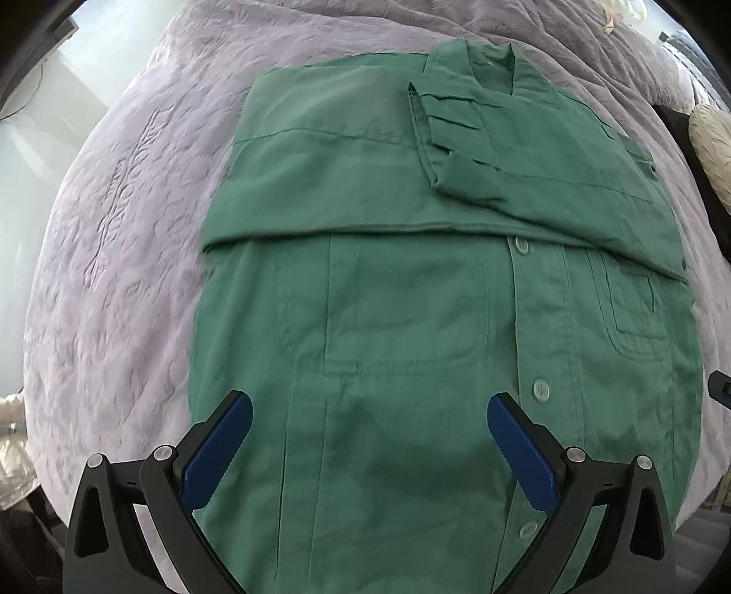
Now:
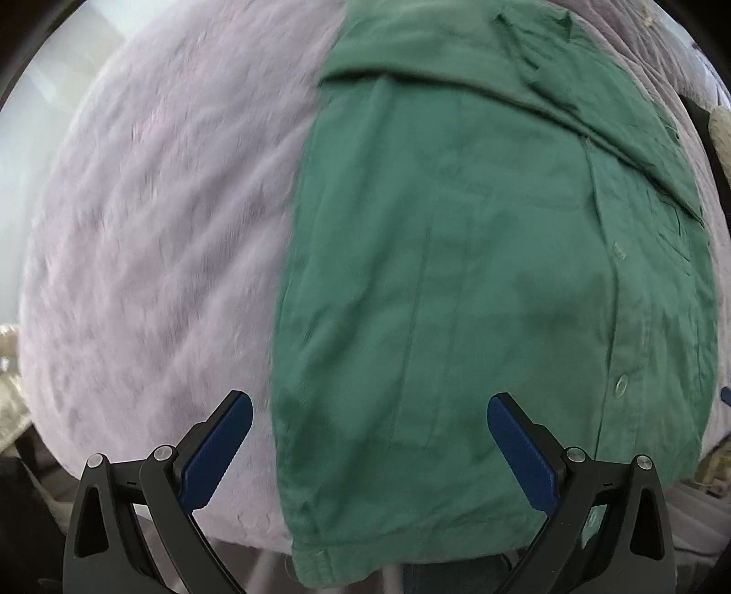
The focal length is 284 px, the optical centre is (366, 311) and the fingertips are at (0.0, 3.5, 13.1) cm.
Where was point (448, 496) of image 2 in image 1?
out of view
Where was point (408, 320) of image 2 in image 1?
[278, 494]
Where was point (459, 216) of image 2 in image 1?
[318, 409]
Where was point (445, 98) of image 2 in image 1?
[313, 255]
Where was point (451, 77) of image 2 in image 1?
[317, 228]
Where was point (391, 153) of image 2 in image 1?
[253, 346]
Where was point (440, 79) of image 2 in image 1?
[305, 232]
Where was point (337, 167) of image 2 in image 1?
[207, 368]
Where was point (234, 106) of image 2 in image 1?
[149, 267]
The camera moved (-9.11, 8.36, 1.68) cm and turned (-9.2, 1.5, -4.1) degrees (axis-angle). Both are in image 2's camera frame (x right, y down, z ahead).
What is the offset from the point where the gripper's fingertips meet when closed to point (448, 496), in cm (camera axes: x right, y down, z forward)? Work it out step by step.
Match in image 1: out of view, so can't triangulate
Depth ≈ 13.6 cm
Right of the camera ≈ 4.9 cm
Down from the camera ≈ 10.9 cm
Offset = (right, down, depth) − fingertips = (4.9, 10.9, 13.6) − (0.0, 3.5, 13.1) = (4.9, 7.4, 0.5) cm
Between the fingers? no
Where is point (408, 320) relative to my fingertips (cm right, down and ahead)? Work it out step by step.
Match in image 1: (278, 494)
Lens distortion: too large to triangulate
Depth ≈ 14.7 cm
Right of the camera = (x − centre x) × depth / focal length = (408 − 366) × 14.7 / 284 = 2.2 cm
Down from the camera = (y − centre y) × depth / focal length = (320 − 311) × 14.7 / 284 = 0.5 cm
Offset = (right, down, depth) − fingertips = (2.2, 0.5, 14.7) − (0.0, 3.5, 13.1) = (2.2, -3.0, 1.6) cm
Between the fingers? no
